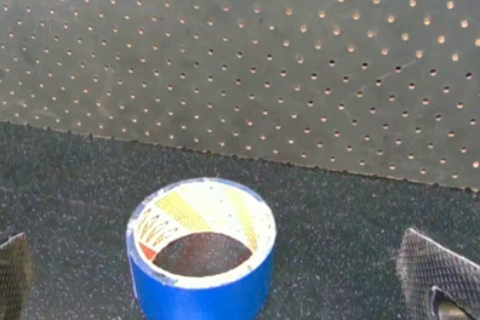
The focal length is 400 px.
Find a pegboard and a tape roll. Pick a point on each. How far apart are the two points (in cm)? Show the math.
Pegboard: pixel (366, 43), depth ≈ 31.2 cm
Tape roll: pixel (201, 226), depth ≈ 29.7 cm
Difference across the image ≈ 19.0 cm
Depth difference = 31.2 - 29.7 = 1.5 cm
Total distance = sqrt(difference across the image^2 + depth difference^2) = sqrt(19.0^2 + 1.5^2) = 19.1 cm
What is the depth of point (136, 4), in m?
0.348
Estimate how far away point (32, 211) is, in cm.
32.6
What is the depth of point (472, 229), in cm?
30.2
